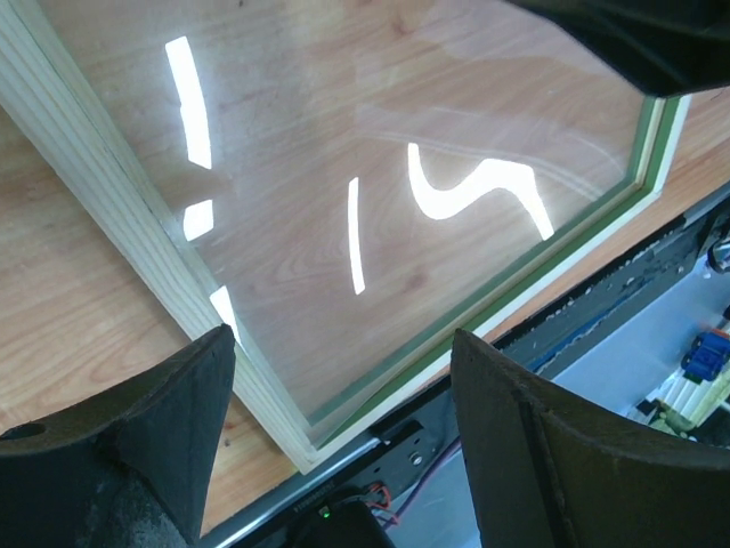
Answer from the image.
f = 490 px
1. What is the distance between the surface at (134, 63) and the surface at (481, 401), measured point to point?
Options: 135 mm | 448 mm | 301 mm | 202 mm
135 mm
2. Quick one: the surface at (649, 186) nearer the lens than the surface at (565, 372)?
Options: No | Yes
Yes
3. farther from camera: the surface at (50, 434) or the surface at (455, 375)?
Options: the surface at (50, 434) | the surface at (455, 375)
the surface at (455, 375)
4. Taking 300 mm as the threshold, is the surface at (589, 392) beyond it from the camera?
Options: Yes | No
Yes
